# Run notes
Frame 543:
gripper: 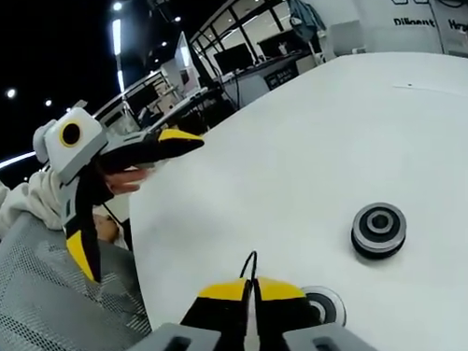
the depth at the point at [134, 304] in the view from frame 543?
about 0.19 m

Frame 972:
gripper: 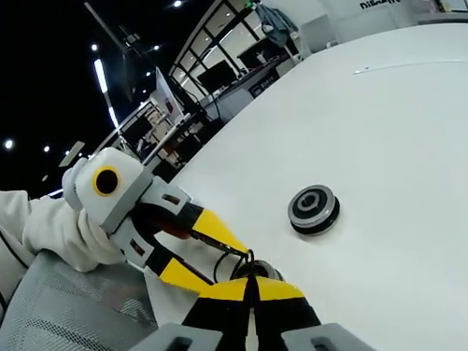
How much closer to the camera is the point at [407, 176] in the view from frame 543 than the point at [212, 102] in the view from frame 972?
2.41 m

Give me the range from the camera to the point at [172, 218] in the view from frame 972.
about 0.16 m

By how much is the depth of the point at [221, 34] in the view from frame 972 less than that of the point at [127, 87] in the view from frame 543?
1.22 m

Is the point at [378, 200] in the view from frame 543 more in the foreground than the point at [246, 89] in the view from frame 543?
yes

